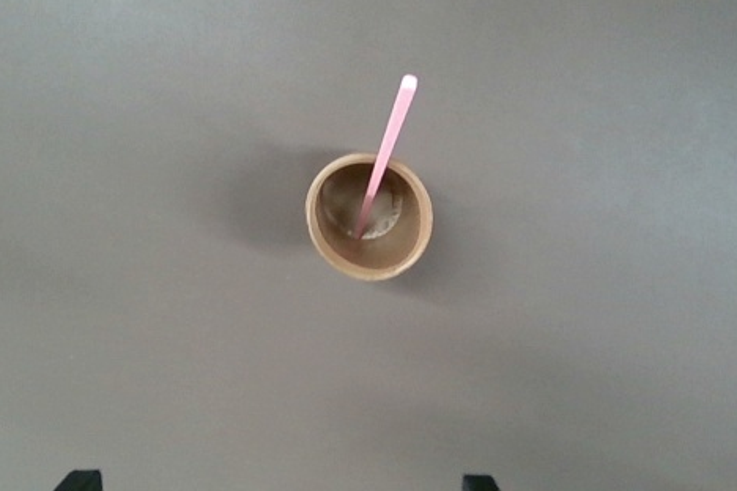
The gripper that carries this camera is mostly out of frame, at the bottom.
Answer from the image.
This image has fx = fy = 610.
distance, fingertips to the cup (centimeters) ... 27.9
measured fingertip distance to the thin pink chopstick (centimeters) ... 20.2
